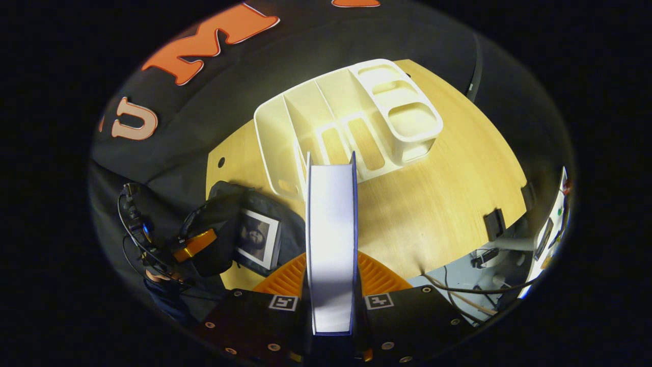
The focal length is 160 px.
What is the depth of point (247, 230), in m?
0.425
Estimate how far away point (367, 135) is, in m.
0.399
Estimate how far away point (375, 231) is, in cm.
33.7
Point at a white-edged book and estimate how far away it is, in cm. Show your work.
Location: (331, 203)
Edge pixels: (306, 243), (357, 243)
Span in pixels = 357 - 306 = 51 px
Physical span ≈ 3.5 cm
Distance from the camera = focal length * physical span / span in pixels = 160 * 3.5 / 51 = 11.0 cm
